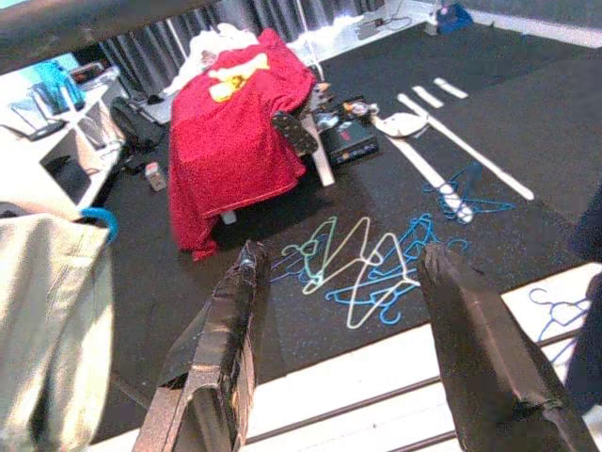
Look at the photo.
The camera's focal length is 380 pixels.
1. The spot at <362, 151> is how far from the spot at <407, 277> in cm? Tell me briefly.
About 70.4 cm apart.
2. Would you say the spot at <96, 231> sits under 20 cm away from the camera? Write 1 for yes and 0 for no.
0
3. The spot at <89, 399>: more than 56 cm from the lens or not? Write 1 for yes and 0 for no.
0
